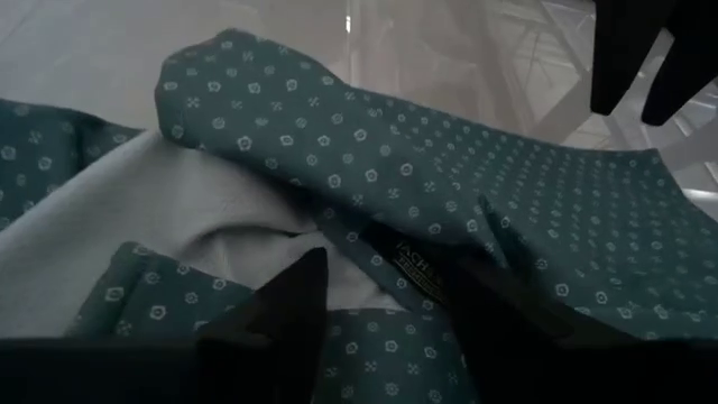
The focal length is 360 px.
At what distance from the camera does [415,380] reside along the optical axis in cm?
10.7

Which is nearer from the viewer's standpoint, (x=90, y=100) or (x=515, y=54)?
(x=90, y=100)

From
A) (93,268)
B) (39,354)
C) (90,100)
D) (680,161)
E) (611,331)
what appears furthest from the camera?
(680,161)

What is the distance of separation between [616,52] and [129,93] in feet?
0.668

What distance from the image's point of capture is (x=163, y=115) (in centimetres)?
10.2

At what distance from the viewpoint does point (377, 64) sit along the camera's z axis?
199mm

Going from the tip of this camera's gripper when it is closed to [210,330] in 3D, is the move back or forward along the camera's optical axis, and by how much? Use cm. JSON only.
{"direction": "back", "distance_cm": 4.9}

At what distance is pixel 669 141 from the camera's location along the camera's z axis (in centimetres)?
25.1

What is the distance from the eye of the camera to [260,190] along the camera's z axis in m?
0.111

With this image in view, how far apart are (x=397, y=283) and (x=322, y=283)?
3.4 cm

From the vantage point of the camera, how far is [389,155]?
0.106 metres

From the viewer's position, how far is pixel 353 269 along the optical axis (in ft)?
0.392

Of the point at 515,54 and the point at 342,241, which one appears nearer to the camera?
the point at 342,241

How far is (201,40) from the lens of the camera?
0.168 m

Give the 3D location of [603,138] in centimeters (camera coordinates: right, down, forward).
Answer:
(15.3, -4.2, 22.8)

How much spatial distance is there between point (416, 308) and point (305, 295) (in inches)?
2.06

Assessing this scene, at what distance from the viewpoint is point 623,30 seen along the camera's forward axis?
0.154 meters

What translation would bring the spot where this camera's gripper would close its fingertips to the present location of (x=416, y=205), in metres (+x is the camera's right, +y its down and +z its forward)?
(0.005, -0.019, -0.006)

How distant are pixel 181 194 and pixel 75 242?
0.028 metres

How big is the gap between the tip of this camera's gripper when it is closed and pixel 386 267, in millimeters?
8

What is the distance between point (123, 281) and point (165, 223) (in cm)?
1.8

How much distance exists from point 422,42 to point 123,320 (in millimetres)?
212

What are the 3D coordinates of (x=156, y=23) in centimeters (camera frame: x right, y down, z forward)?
(-9.4, -8.4, 16.5)

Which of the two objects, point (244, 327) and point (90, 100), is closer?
point (244, 327)

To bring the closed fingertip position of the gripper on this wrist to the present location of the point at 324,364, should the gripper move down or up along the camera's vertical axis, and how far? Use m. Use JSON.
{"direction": "down", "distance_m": 0.025}

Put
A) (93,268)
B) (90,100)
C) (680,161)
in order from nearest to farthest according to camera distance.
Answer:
1. (93,268)
2. (90,100)
3. (680,161)

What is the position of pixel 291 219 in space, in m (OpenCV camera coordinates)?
(-0.023, 0.004, 0.118)
